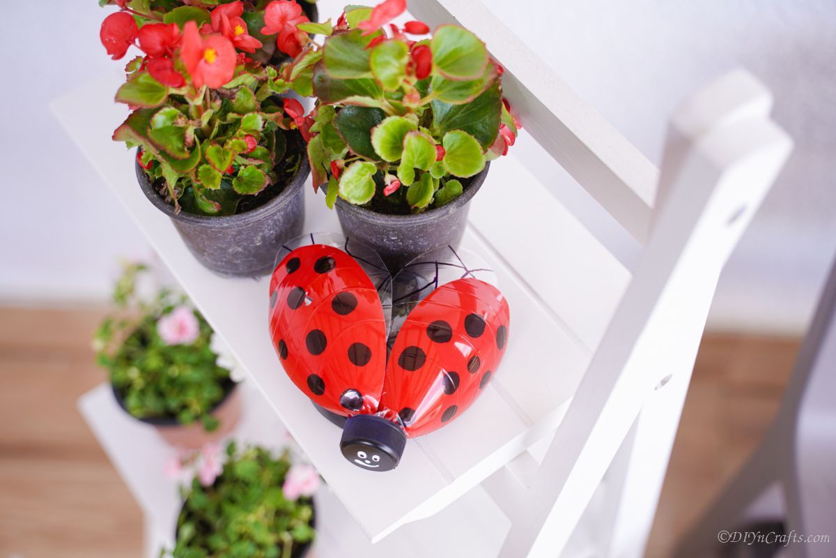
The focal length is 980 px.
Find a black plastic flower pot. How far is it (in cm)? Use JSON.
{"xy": [243, 229], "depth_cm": 60.8}
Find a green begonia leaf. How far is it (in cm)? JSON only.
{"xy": [471, 116], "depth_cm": 55.2}
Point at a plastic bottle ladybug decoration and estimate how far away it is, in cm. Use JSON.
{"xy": [381, 352], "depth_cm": 56.9}
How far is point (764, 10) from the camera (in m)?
0.81
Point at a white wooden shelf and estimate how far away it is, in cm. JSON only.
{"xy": [527, 277], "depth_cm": 68.8}
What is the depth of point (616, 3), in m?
0.81
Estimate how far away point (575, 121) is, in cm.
53.0
